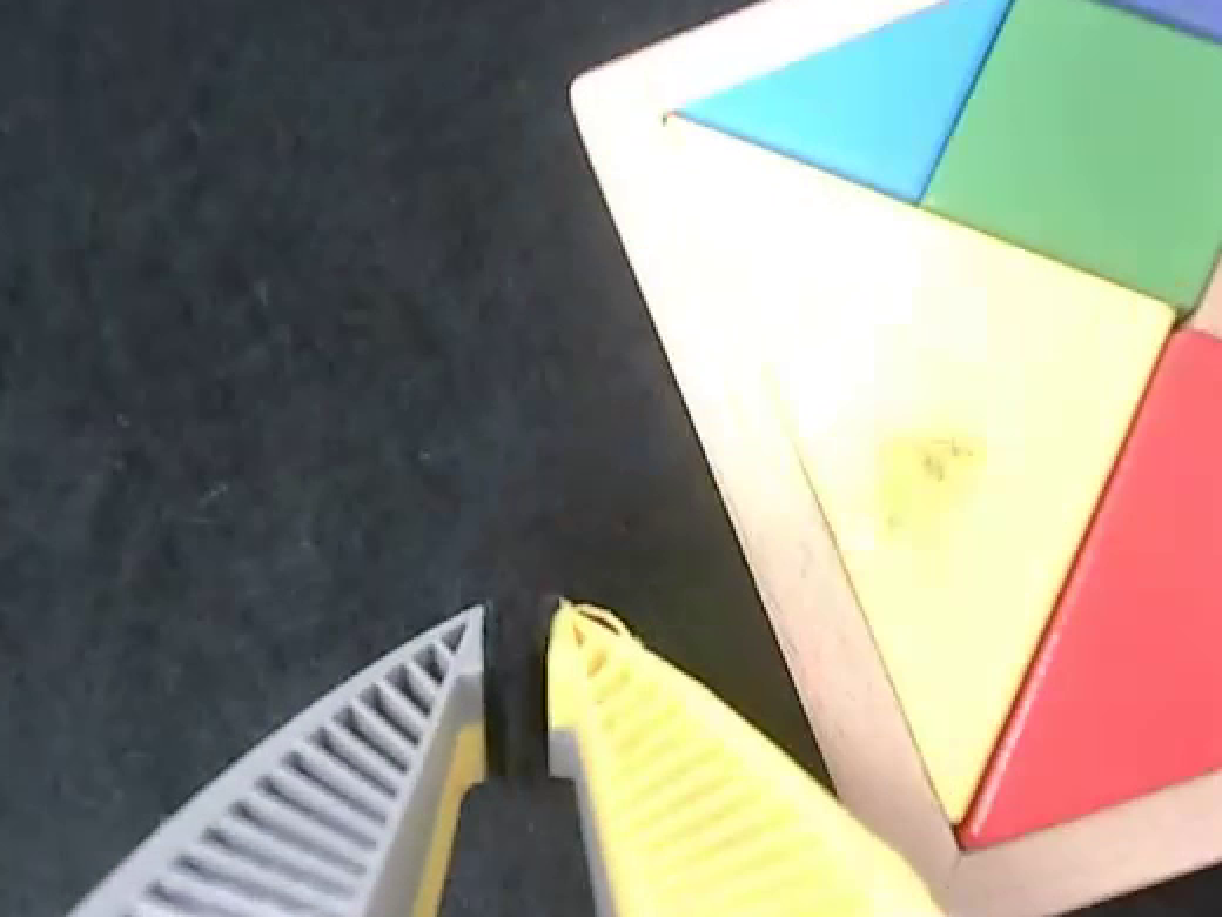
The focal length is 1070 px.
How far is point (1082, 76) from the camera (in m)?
0.143
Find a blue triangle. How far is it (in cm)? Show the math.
Location: (868, 109)
Endpoints: (848, 43), (911, 200)
Size in pixels = √((911 - 848)² + (200 - 43)²) = 169 px
True size ≈ 2.4 cm
Distance = focal length · true size / size in pixels = 1070 · 2.4 / 169 = 15.2 cm
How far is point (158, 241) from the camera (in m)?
0.160
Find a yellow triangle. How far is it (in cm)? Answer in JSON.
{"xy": [962, 375], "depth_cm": 13.9}
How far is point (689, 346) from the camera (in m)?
0.144
